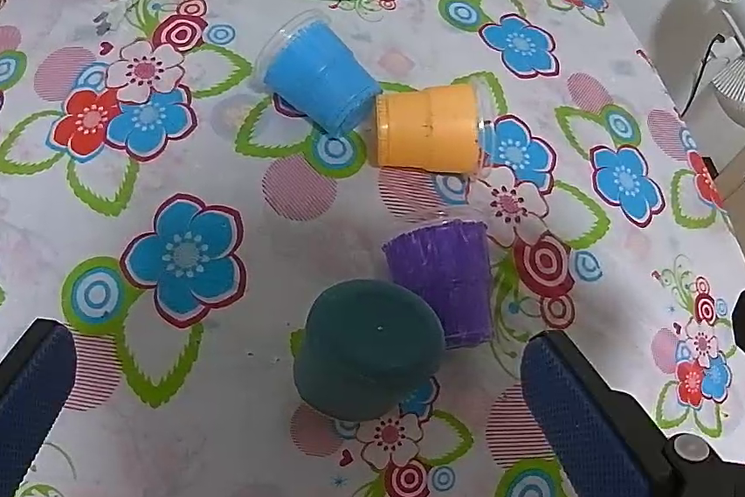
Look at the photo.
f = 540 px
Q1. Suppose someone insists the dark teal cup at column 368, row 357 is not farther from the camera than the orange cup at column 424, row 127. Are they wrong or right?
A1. right

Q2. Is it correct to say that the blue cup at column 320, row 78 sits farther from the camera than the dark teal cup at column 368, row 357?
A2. yes

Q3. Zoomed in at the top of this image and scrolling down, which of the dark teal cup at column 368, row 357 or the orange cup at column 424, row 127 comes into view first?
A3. the orange cup

